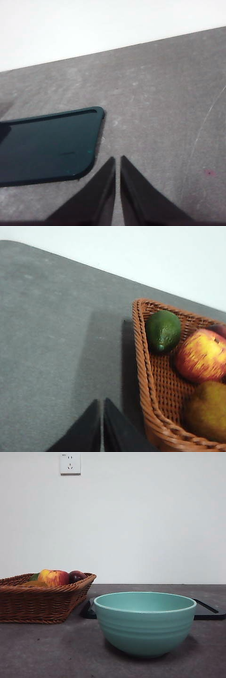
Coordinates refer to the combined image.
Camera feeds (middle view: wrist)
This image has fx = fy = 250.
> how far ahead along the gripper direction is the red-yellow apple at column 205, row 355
19.5 cm in the pointing direction.
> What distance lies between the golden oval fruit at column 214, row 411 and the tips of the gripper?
17.9 cm, roughly.
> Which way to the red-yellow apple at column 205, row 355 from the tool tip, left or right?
Hmm, right.
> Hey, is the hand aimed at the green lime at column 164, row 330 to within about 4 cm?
no
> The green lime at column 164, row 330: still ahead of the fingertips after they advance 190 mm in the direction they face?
yes
